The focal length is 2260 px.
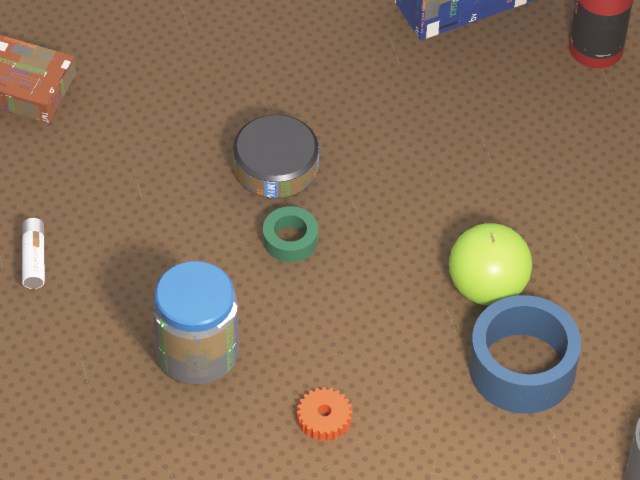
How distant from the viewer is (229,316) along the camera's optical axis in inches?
80.82

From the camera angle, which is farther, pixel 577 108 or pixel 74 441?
pixel 577 108

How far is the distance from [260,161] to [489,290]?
27.1 centimetres

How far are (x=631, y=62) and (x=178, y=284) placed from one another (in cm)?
58.7

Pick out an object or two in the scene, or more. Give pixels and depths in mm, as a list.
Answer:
- can (275, 156): 2226 mm

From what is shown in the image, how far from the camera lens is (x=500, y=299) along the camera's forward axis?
2.13 m

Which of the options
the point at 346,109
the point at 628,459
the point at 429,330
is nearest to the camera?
the point at 628,459

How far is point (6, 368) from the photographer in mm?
2116

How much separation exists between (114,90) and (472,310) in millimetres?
448

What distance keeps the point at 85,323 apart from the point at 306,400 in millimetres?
230

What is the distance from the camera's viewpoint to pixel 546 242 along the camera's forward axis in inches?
87.07

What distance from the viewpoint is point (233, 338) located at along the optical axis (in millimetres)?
2080

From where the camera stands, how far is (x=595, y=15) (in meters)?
2.28

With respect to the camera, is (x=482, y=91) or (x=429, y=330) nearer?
(x=429, y=330)

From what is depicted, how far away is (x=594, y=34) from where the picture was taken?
2.31m

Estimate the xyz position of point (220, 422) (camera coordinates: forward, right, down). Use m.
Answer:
(2.084, -0.092, 0.168)

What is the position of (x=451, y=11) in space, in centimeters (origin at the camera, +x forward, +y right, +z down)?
(235.0, 13.7, -23.8)

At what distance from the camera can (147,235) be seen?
221.0cm
